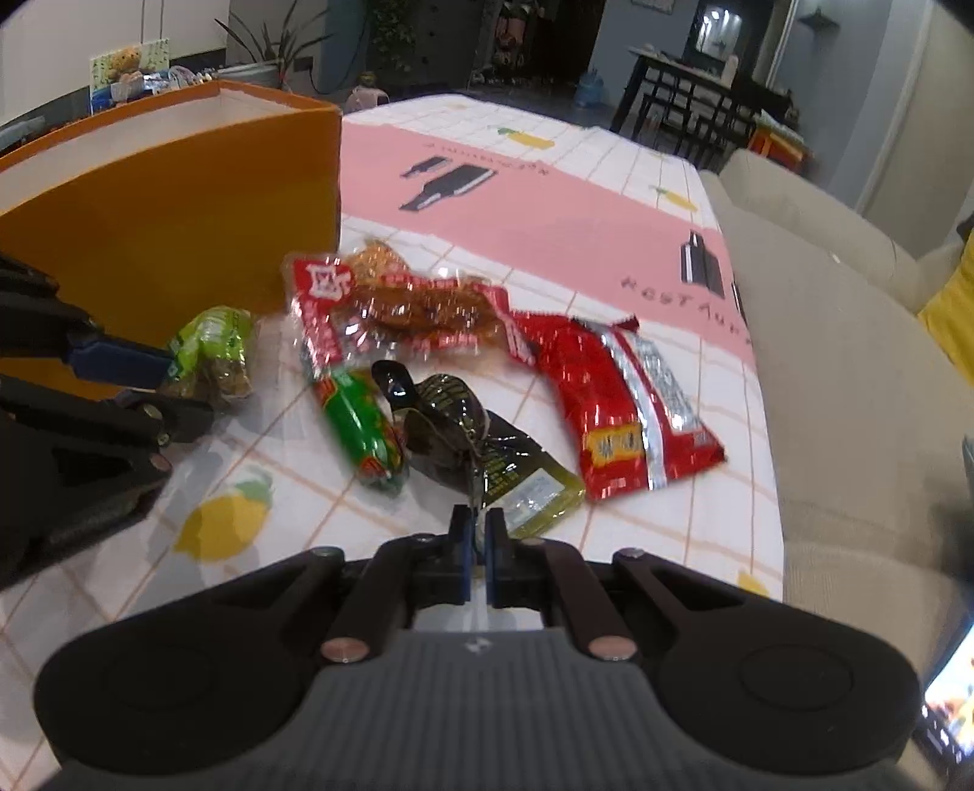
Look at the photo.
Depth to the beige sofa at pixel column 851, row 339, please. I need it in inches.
15.4 inches
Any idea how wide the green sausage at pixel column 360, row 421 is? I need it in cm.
2.2 centimeters
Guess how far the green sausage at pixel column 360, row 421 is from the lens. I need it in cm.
17.4 centimeters
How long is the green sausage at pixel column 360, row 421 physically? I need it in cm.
5.6 centimeters
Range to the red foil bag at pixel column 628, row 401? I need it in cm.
20.8 centimeters
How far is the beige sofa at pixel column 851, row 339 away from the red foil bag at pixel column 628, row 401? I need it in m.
0.408 meters
